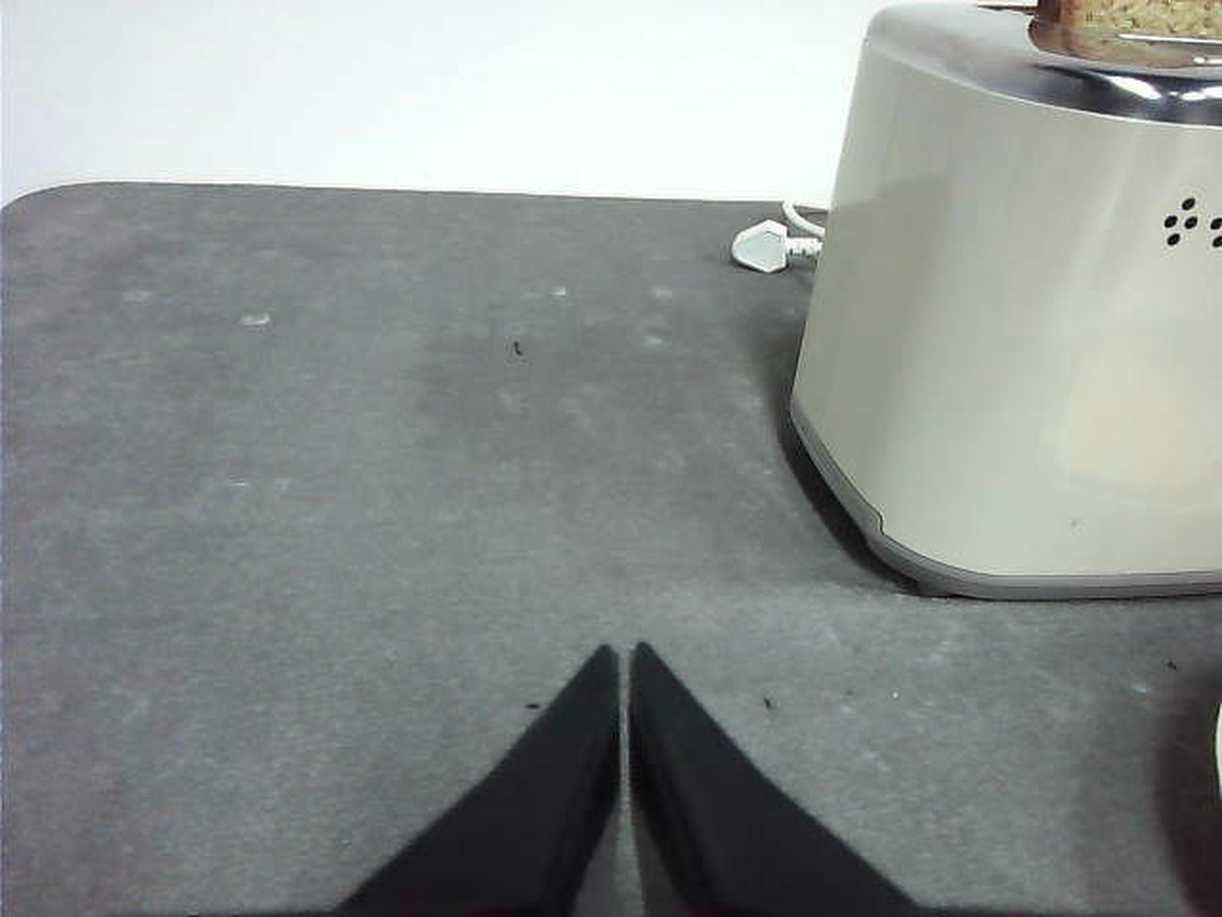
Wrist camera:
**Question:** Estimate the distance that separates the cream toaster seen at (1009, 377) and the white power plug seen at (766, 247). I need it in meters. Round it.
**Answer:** 0.36 meters

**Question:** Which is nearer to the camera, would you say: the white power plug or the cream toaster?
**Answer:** the cream toaster

